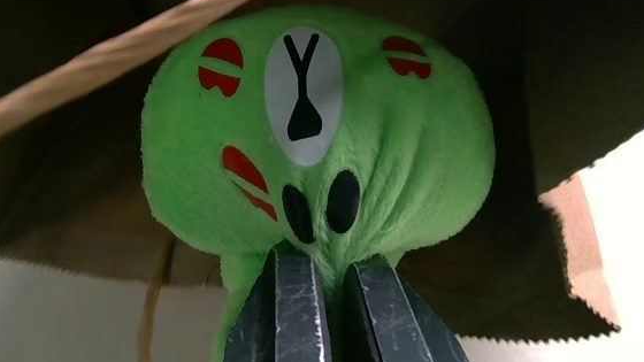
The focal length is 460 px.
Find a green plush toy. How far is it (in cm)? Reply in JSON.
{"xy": [326, 129], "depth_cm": 8.6}
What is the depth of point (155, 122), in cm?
9.9
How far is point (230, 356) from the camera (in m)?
0.063
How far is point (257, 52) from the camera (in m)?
0.094
